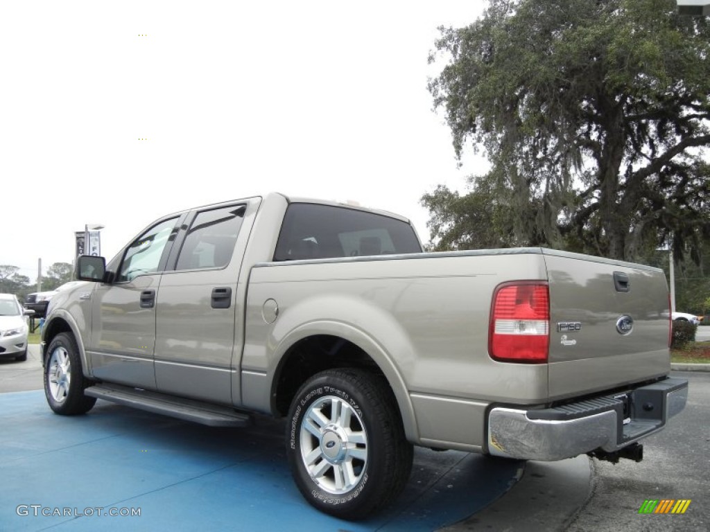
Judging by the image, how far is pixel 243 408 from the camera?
150 inches

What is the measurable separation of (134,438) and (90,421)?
922mm

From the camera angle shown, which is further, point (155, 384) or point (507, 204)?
point (507, 204)

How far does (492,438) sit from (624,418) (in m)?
0.99

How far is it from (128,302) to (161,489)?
174 cm

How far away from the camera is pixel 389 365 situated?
9.74 feet

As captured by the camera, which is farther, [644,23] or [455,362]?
[644,23]

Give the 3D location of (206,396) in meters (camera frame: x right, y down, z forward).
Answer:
(-1.05, 0.92, 4.03)

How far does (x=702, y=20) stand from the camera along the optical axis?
1378 centimetres

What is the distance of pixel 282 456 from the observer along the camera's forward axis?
449 centimetres

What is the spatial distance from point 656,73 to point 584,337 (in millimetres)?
12227

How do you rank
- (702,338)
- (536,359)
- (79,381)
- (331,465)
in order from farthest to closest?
(702,338)
(79,381)
(331,465)
(536,359)

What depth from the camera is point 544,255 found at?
8.74 feet

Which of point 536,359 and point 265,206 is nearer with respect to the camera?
point 536,359

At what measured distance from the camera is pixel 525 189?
56.1ft

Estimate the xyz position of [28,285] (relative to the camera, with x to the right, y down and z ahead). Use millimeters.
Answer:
(-43764, 2651, 76500)

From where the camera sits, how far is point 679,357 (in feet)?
43.2

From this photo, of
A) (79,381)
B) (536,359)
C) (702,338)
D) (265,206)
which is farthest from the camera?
(702,338)

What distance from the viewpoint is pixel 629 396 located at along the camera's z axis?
3213 mm

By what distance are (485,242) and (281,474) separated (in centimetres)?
2086

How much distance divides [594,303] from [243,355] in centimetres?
217

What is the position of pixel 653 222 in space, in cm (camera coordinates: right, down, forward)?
(976, -144, 1864)

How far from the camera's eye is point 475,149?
57.2 ft
